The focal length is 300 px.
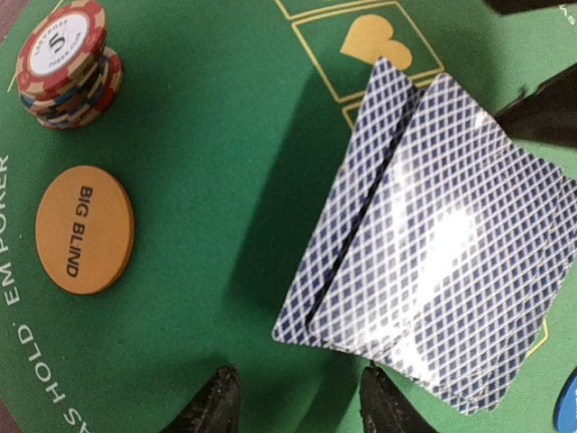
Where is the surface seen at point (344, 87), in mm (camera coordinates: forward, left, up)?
(107, -18, 53)

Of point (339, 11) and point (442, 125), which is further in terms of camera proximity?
point (339, 11)

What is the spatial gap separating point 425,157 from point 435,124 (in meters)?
0.01

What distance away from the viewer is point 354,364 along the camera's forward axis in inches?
3.95

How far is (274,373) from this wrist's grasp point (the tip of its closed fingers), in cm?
1.0

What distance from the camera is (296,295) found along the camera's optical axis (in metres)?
0.08

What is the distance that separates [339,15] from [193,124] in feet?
0.26

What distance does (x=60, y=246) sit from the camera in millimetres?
93

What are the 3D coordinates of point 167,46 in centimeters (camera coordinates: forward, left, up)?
(10.4, 5.5, 7.5)

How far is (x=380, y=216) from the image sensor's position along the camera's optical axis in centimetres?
7.5

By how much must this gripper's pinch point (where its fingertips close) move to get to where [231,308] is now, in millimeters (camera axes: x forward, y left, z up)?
(6, 24, 24)

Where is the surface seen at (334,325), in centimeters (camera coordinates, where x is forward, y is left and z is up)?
(7.3, -0.9, -2.5)

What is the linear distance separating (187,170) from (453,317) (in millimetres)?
98

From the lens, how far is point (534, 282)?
7.1 cm

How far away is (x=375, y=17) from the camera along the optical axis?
11.1 centimetres

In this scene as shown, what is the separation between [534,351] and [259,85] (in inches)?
6.66

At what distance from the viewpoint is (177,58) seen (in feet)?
0.34

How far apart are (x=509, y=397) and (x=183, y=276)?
6.03 inches

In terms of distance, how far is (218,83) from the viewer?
105 mm

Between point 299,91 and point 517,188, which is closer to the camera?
point 517,188

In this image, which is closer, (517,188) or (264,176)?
(517,188)

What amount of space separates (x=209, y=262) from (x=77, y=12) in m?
0.10

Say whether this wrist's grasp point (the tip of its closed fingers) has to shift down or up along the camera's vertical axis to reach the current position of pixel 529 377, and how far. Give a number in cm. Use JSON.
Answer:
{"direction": "down", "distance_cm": 2.1}

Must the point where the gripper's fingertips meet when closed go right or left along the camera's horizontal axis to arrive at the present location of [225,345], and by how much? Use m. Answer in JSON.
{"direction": "left", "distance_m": 0.026}

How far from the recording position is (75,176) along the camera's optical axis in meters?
0.10
